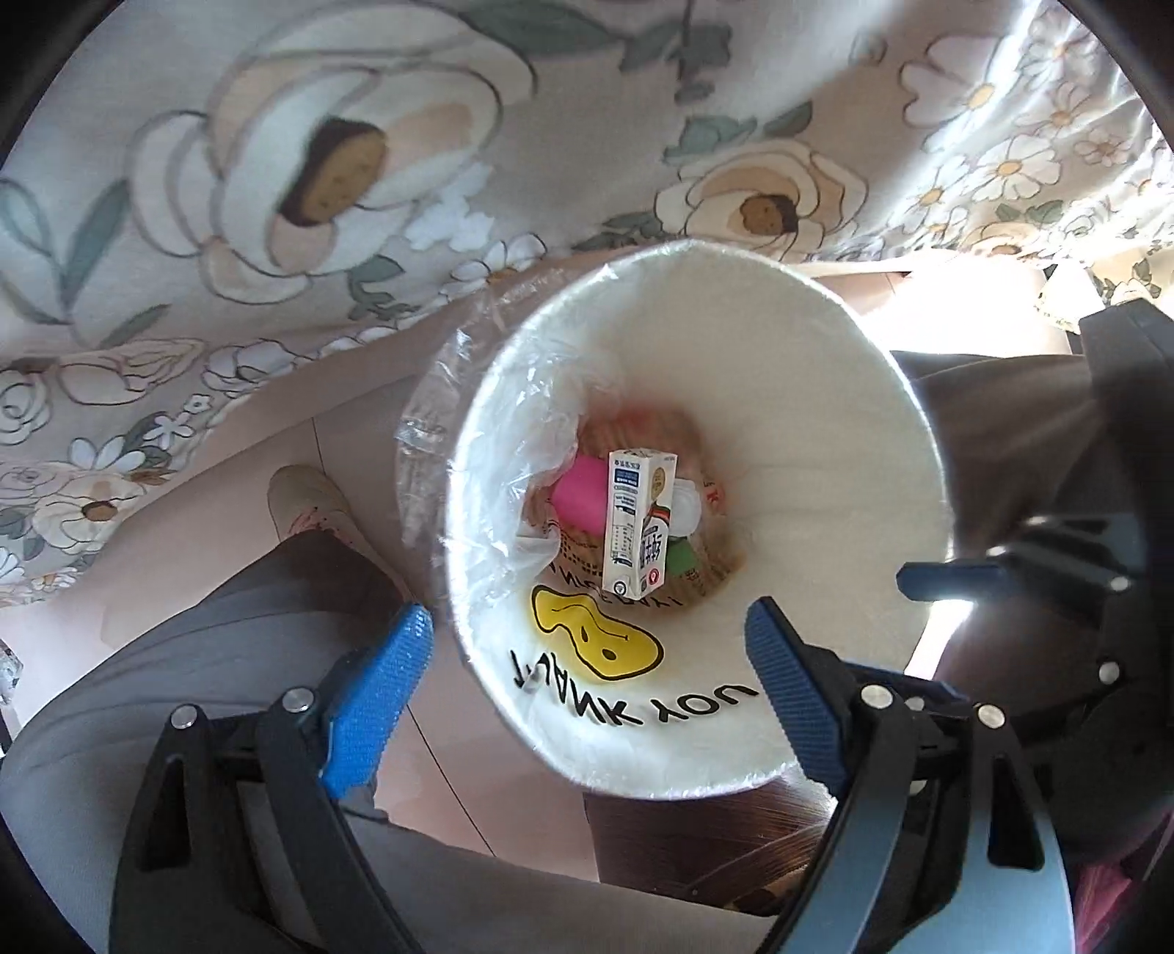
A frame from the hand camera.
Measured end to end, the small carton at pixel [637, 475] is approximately 12.1cm.
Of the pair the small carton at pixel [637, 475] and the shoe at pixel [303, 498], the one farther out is the shoe.
